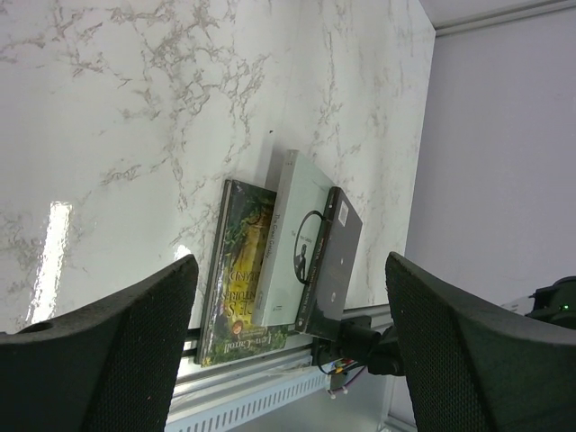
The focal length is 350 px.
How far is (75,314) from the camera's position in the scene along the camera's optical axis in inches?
3.46

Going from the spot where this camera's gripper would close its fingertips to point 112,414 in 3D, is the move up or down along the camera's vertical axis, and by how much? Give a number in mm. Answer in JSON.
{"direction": "down", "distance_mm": 27}

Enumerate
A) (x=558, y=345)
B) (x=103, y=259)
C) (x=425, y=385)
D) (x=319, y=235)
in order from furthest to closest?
(x=319, y=235) > (x=103, y=259) > (x=425, y=385) > (x=558, y=345)

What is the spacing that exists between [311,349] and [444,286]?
1.723ft

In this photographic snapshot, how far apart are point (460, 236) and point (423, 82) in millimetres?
389

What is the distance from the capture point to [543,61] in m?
0.781

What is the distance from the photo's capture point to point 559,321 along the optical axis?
37.6 cm

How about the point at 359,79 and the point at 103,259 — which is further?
the point at 359,79

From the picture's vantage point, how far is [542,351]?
0.055 metres

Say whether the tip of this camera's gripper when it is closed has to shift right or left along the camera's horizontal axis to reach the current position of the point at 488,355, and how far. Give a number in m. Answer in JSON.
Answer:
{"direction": "right", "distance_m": 0.041}

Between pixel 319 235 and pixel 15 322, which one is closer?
pixel 15 322

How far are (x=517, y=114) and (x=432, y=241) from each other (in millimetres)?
348

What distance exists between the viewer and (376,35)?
2.182ft

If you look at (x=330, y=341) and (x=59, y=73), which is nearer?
(x=59, y=73)

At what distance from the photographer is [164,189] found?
1.168 feet

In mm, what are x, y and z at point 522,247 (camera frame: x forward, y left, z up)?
(762, -500, -66)

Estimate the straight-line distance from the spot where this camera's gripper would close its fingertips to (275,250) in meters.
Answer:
0.274

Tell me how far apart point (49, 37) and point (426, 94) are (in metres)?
0.836

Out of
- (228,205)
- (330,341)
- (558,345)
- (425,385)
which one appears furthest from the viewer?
(330,341)

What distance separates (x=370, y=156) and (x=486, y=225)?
348 mm

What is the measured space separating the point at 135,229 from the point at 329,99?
0.369 meters

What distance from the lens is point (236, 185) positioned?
1.348ft

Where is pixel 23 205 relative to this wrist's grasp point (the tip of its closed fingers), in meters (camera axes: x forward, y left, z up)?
(0.117, 0.204, 0.028)

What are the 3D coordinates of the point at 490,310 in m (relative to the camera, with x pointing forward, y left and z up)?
(0.086, -0.049, -0.023)

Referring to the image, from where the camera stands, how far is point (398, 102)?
2.512 ft

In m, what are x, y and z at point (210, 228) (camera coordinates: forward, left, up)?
(0.406, 0.095, -0.012)

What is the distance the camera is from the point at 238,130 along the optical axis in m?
0.423
